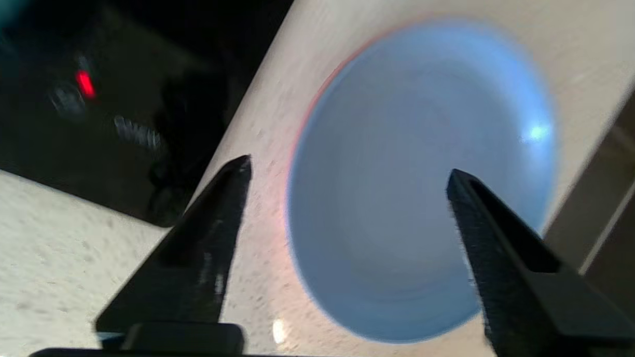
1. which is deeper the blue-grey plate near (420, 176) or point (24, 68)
The blue-grey plate near (420, 176).
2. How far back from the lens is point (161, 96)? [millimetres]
179 millimetres.
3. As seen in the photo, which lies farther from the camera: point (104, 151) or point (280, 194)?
Point (280, 194).
